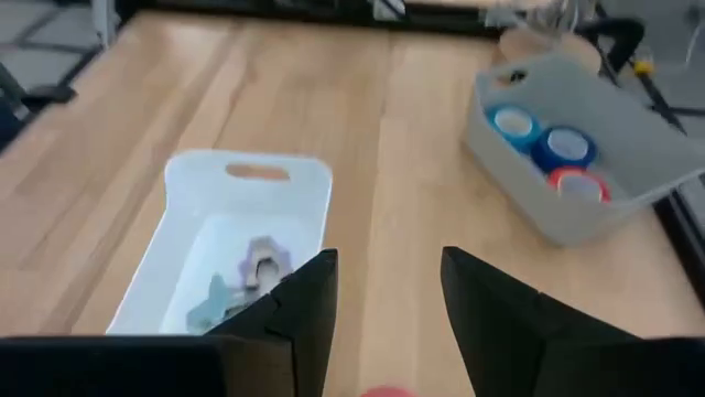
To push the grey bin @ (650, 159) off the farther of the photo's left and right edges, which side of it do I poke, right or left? Right
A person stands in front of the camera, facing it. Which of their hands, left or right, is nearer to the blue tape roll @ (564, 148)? Left
